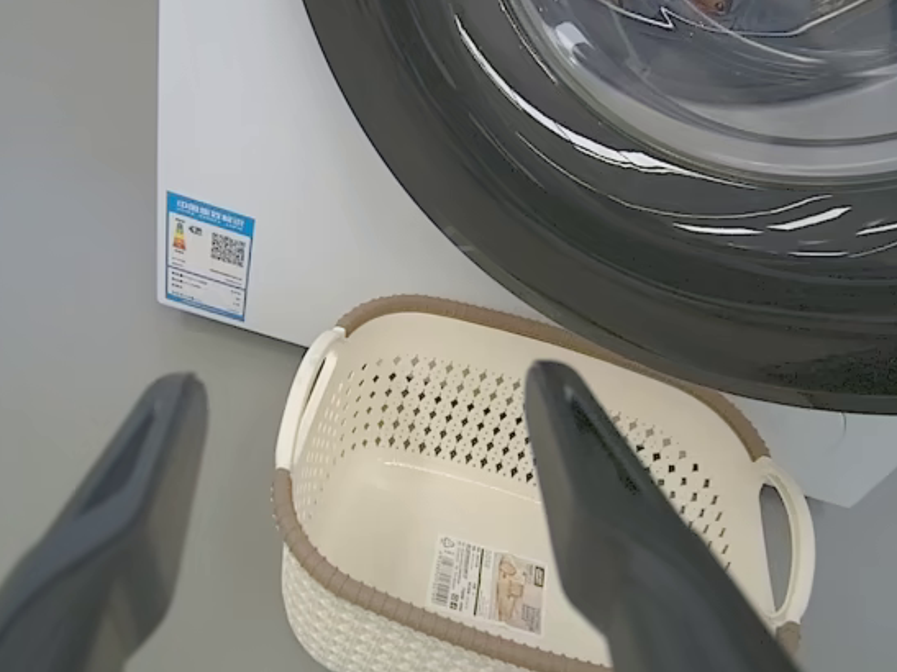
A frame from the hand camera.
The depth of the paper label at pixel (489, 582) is 53.5 cm.
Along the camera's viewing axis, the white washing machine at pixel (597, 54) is 44.1 cm out.
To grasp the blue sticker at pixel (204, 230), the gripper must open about 6.5 cm.
